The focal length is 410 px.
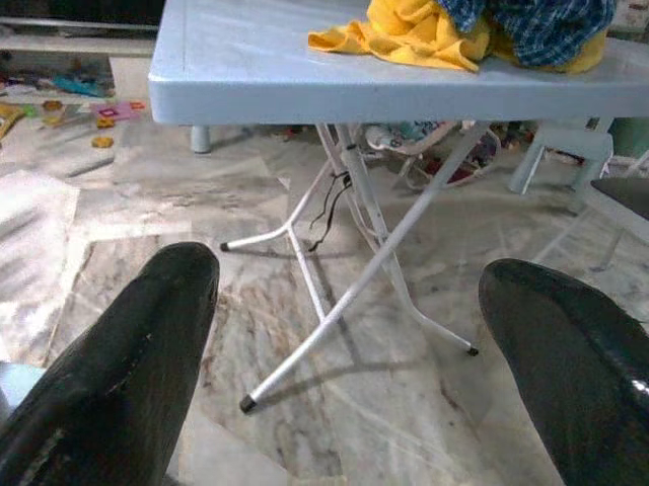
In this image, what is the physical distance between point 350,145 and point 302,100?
335 mm

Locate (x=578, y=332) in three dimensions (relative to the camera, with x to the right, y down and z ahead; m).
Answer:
(0.042, 0.015, 0.067)

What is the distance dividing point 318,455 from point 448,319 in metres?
0.52

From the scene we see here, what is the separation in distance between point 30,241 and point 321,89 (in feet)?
3.96

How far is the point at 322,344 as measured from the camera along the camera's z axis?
1013 mm

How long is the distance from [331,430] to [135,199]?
1035 millimetres

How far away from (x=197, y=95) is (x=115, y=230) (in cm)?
107.6

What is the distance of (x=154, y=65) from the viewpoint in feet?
1.16

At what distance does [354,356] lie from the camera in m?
1.00

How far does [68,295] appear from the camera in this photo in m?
1.06

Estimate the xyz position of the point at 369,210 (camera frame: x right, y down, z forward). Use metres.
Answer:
(0.080, -0.060, 0.771)

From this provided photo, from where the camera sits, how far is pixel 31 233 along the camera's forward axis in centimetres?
124.0

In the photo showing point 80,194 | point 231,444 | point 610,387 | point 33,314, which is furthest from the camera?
point 80,194

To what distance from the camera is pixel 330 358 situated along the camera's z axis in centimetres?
98.3

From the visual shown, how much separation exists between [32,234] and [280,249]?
0.75m

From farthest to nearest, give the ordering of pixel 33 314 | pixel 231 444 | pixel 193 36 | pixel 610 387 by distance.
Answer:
pixel 33 314 → pixel 231 444 → pixel 193 36 → pixel 610 387

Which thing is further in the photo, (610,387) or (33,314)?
(33,314)

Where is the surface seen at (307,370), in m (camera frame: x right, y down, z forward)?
(-0.045, 0.298, 0.952)

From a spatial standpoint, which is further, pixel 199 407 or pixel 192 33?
pixel 199 407

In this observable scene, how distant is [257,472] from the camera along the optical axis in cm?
76.6

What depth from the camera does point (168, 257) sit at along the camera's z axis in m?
0.09

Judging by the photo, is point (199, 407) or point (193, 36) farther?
point (199, 407)

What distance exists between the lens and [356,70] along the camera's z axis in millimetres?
417
